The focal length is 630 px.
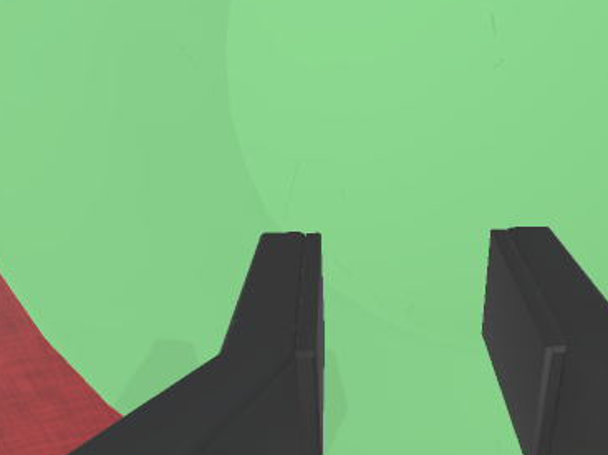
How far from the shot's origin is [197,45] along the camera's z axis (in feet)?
0.420

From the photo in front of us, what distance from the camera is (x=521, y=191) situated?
0.142 m

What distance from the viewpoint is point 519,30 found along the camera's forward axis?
0.409ft

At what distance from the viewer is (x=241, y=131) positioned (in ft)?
0.454

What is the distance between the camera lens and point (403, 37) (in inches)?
4.98

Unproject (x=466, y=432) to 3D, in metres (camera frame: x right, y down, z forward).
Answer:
(0.043, 0.054, 0.168)

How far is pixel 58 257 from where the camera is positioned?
13.9cm

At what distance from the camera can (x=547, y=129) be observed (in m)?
0.134

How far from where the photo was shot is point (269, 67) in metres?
0.131

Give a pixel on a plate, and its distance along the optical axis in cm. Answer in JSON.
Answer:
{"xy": [406, 88], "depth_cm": 13.2}
